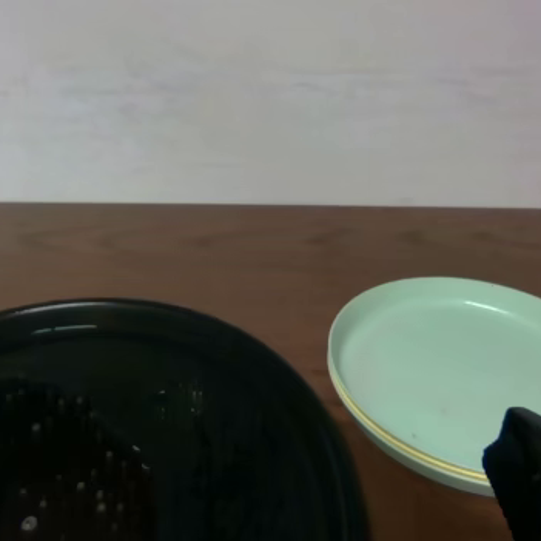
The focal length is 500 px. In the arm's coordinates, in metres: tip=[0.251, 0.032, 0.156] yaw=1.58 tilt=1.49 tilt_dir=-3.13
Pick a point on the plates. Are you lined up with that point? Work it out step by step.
Plates: at (486, 370)
Where the gripper would land if lowered vertically: below the picture
Offset right in the picture ≈ 0.164 m
Offset up in the picture ≈ 0.200 m
Picture right, in the arm's axes = (cos(yaw), sin(yaw)) = (cos(1.58), sin(1.58)) = (-0.009, 1.000)
Picture up, in the arm's axes = (-sin(yaw), cos(yaw)) = (-1.000, -0.009)
Move = offset right × picture right + offset up × picture up = 0.164 × (-0.009, 1.000) + 0.200 × (-1.000, -0.009) = (-0.201, 0.162) m
New position = tip + move = (0.251, 0.032) + (-0.201, 0.162) = (0.050, 0.194) m
Distance to move = √((-0.201)² + 0.162²) = 0.258 m
Lined up (within 0.02 m)? 0.258 ≥ 0.02, so no
